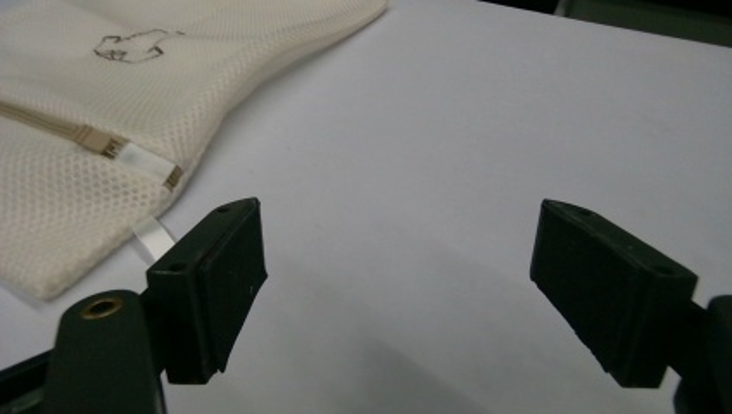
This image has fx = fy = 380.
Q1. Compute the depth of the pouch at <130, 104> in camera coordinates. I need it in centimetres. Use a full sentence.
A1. The distance between the lens and the pouch at <130, 104> is 24.1 centimetres.

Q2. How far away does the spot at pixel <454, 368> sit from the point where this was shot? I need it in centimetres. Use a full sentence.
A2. Looking through the camera, the spot at pixel <454, 368> is about 13.9 centimetres away.

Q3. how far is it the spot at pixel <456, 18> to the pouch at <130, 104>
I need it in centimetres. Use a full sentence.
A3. The pouch at <130, 104> lies at a distance from the spot at pixel <456, 18> of about 29.9 centimetres.

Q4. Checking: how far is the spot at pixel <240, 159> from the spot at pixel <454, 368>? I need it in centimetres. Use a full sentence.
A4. Measured in 3D, the distance from the spot at pixel <240, 159> to the spot at pixel <454, 368> is 15.6 centimetres.

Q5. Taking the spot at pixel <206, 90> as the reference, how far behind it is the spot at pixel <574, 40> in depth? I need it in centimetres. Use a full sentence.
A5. The depth of the spot at pixel <574, 40> exceeds that of the spot at pixel <206, 90> by 9.9 centimetres.

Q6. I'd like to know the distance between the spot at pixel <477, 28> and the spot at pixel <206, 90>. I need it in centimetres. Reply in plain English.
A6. Straight-line distance, the spot at pixel <477, 28> to the spot at pixel <206, 90>: 25.4 centimetres.

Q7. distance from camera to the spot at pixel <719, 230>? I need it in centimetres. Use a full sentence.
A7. The distance from the camera to the spot at pixel <719, 230> is 18.9 centimetres.

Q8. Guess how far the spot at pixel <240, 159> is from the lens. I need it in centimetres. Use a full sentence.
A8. The spot at pixel <240, 159> is at a depth of 21.5 centimetres.

